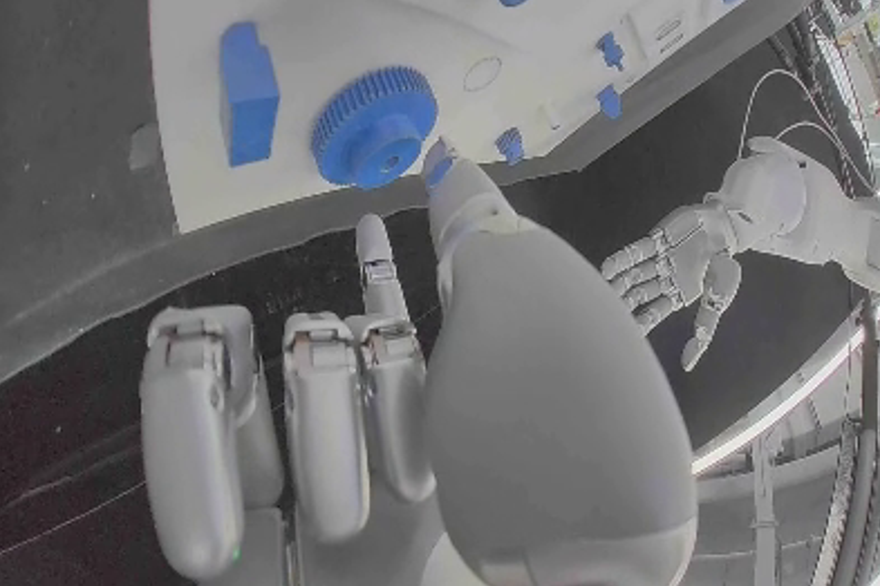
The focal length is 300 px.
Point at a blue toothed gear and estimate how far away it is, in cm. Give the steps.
Pixel: (372, 130)
Edge pixels: (325, 177), (423, 79)
Span in pixels = √((423 − 325)² + (177 − 79)²) = 139 px
Physical span ≈ 5.7 cm
Depth = focal length × physical span ÷ span in pixels = 300 × 5.7 ÷ 139 = 12.3 cm
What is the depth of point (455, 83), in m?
0.150
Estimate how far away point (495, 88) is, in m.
0.175
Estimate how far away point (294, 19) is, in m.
0.071
